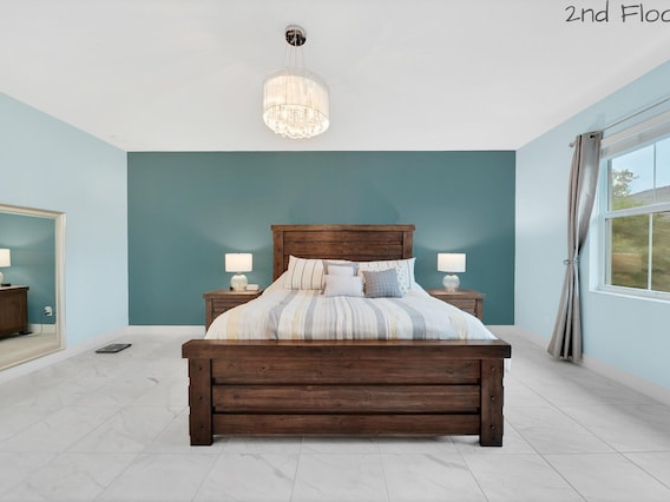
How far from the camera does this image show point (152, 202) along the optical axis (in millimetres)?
4261

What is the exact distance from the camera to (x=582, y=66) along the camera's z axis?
2.28 metres

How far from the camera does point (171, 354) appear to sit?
11.4 feet

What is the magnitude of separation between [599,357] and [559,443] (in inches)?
59.6

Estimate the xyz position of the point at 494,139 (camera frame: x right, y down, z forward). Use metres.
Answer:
(1.96, -1.36, 3.76)

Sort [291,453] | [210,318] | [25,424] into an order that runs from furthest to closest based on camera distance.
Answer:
[210,318], [25,424], [291,453]

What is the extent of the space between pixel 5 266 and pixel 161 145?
2.03 metres

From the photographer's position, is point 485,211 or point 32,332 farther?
point 485,211

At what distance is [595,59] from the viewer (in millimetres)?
2201

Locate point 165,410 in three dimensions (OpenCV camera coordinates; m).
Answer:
(-1.21, 1.15, 2.26)

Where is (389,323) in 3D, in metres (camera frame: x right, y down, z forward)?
(0.34, 0.45, 1.91)

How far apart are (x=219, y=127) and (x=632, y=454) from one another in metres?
4.22

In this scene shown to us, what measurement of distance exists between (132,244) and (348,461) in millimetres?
4027

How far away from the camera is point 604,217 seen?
2921 mm

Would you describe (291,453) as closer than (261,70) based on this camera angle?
Yes

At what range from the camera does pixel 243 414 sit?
1.82 metres

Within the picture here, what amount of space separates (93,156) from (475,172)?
4.79 metres

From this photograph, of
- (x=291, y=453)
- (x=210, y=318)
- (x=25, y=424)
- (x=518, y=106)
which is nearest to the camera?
(x=291, y=453)

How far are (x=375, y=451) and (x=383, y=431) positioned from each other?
113 mm

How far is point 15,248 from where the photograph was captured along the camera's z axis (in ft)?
9.62

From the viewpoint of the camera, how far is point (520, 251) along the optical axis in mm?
4072

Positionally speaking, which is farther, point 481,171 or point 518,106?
point 481,171

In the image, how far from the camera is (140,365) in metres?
3.13
